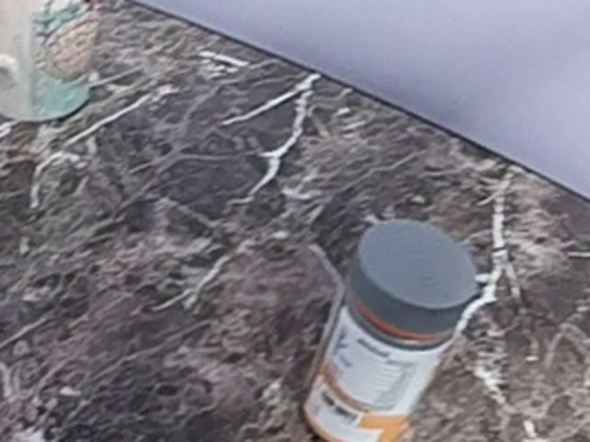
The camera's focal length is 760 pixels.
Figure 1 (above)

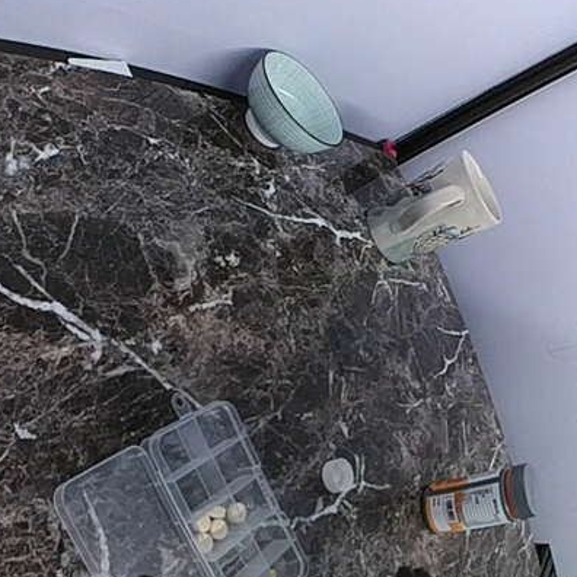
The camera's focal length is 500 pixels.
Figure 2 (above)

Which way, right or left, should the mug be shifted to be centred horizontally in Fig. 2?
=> left
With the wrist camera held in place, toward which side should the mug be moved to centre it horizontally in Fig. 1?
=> right
